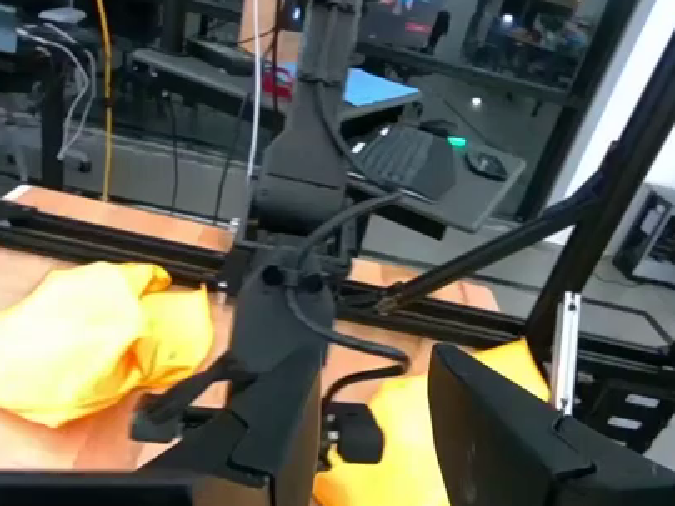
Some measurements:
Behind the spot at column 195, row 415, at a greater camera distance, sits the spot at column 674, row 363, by 36.0 cm.
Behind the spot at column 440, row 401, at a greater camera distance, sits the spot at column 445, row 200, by 91.0 cm.
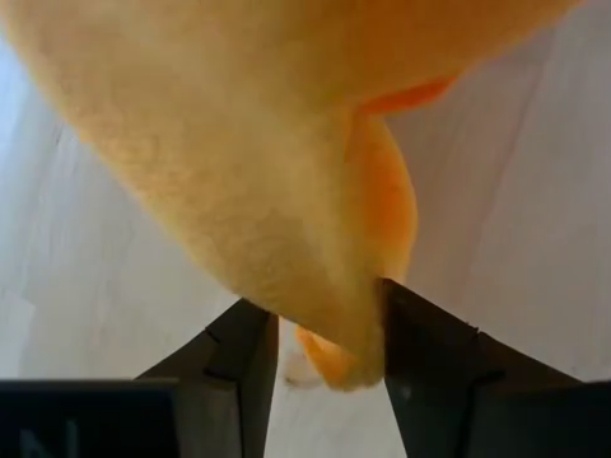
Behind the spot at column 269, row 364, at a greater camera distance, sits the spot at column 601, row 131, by 4.7 cm.
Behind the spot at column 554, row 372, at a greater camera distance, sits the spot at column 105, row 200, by 13.3 cm.
